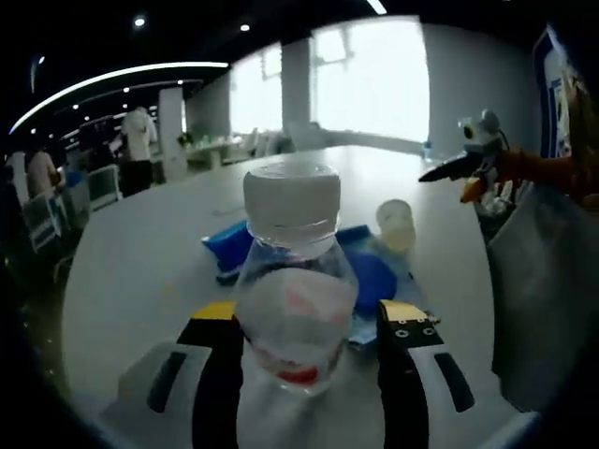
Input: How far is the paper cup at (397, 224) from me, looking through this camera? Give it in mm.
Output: 293 mm.
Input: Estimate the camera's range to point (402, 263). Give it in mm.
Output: 280 mm.
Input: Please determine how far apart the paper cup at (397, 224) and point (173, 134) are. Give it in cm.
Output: 578.9 cm.
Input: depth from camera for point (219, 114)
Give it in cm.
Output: 415.6 cm.
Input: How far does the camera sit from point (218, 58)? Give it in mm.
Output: 2956 mm.
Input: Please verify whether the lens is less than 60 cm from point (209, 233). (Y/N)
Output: Y.
